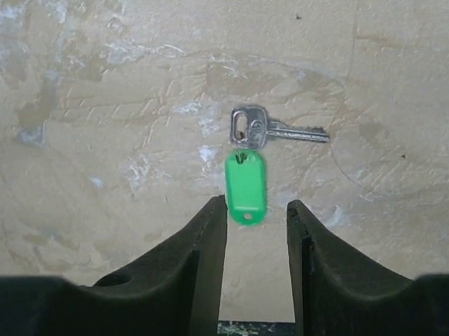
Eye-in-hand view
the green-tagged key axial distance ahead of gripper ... 5 cm
